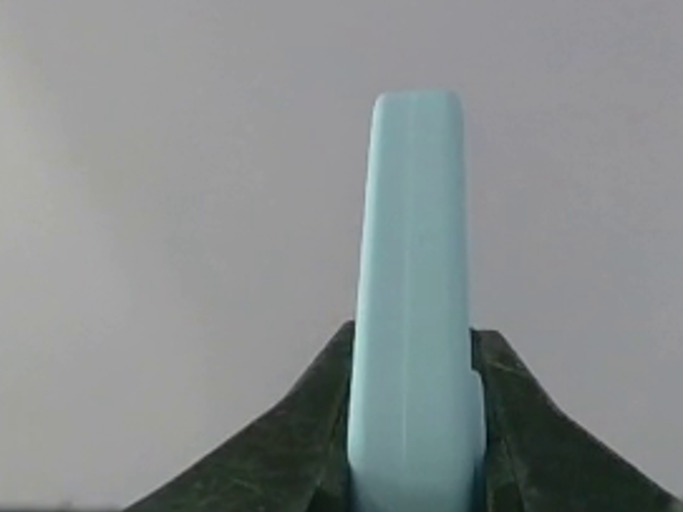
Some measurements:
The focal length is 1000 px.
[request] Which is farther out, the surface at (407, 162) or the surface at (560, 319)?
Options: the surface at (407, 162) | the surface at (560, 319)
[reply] the surface at (560, 319)
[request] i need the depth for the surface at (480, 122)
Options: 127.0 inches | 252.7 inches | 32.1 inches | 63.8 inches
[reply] 32.1 inches
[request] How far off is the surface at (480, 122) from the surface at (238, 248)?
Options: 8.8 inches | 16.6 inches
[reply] 8.8 inches
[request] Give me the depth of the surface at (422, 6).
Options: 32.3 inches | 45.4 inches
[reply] 32.3 inches
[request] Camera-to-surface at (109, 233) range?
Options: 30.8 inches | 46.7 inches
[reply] 30.8 inches
